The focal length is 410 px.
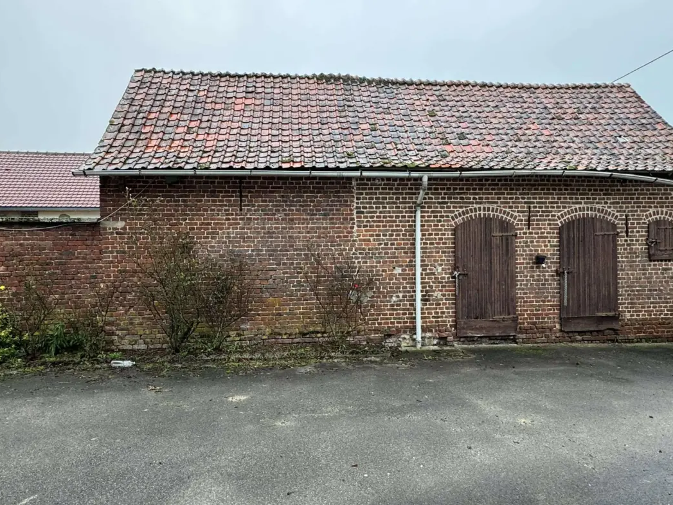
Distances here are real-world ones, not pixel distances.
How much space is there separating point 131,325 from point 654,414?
670 cm

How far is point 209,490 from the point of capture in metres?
2.92

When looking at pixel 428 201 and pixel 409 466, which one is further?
pixel 428 201

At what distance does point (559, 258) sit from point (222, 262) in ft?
18.3

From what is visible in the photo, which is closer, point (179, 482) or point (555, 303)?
point (179, 482)

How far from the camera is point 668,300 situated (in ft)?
24.1

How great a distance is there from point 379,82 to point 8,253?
298 inches

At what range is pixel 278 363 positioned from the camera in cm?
595

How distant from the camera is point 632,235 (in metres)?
7.22

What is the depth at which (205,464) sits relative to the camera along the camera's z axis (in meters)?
3.26

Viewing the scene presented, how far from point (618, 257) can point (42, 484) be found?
829 cm

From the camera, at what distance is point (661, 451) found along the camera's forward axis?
354 cm

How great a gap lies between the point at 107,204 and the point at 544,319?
23.9ft

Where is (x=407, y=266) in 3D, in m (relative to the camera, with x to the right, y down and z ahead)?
(1.16, 0.23, 6.79)

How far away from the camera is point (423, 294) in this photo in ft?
22.4

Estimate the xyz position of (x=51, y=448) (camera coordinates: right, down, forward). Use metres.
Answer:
(-2.44, 1.67, 3.50)

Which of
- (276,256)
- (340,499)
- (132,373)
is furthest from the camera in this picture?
(276,256)

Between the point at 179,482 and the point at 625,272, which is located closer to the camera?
the point at 179,482

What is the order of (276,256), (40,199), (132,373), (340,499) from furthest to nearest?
(40,199), (276,256), (132,373), (340,499)

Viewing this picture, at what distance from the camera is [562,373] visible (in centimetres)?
560

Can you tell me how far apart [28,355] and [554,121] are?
9.81 metres

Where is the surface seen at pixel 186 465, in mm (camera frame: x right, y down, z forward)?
(-1181, 1676, 3242)

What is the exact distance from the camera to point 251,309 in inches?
253
